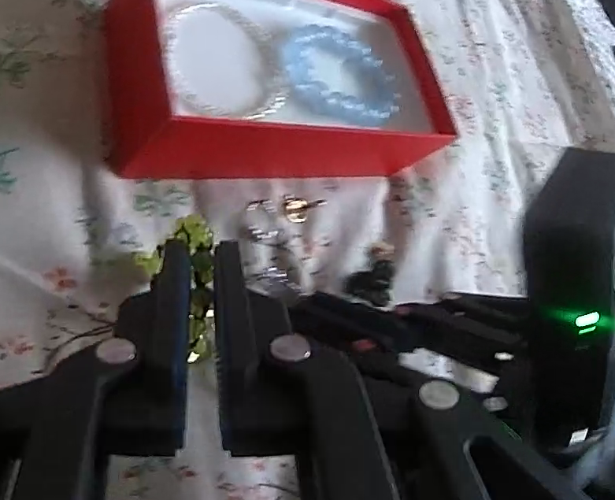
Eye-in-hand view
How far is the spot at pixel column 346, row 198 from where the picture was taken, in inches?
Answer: 10.7 in.
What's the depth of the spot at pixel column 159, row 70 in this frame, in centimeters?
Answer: 15.5 cm.
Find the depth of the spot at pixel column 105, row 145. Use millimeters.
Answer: 187 mm.
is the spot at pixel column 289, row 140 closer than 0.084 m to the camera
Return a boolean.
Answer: False
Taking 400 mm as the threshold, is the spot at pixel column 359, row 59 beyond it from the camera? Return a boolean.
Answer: False
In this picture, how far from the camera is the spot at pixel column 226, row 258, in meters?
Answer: 0.113 m.
